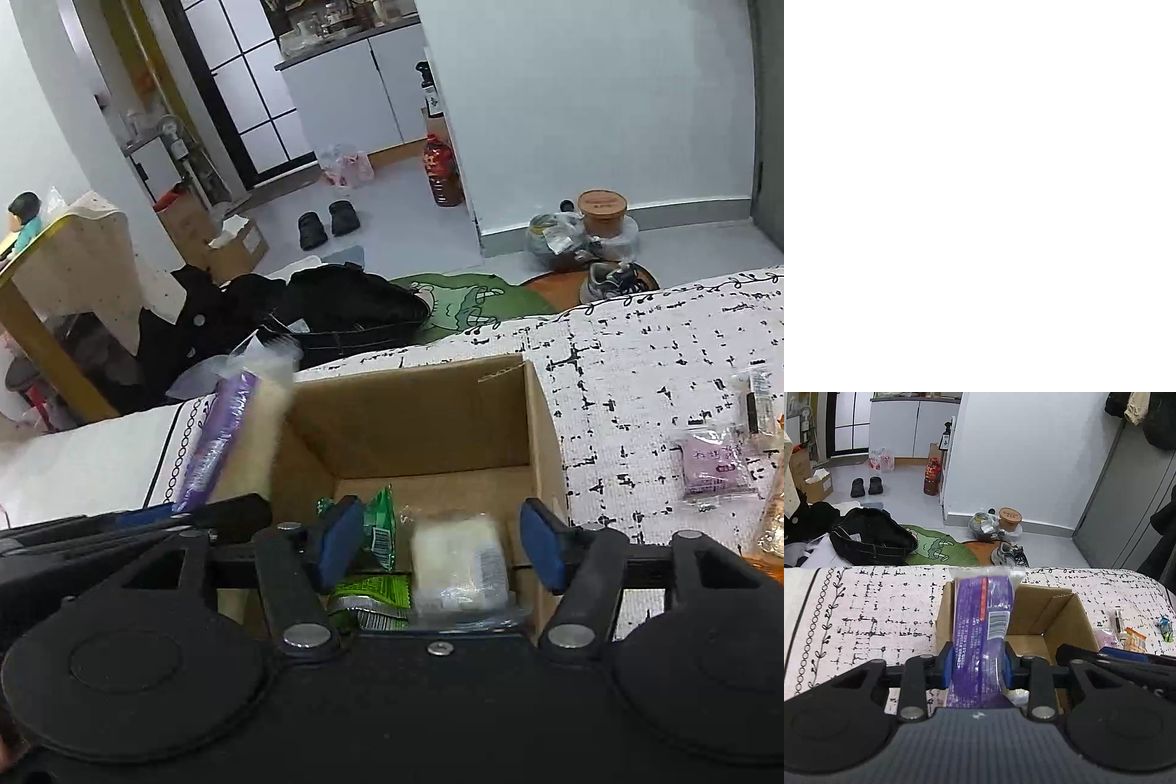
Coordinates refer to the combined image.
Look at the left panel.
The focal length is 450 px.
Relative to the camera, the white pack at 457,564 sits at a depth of 0.220 metres.
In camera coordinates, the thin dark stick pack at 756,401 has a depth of 0.216 metres.
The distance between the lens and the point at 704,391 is 0.257 metres.
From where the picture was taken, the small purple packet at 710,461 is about 0.210 metres away.
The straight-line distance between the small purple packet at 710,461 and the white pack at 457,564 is 0.158 metres.
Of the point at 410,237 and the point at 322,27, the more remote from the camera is the point at 322,27.
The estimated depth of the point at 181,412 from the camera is 0.470 metres.
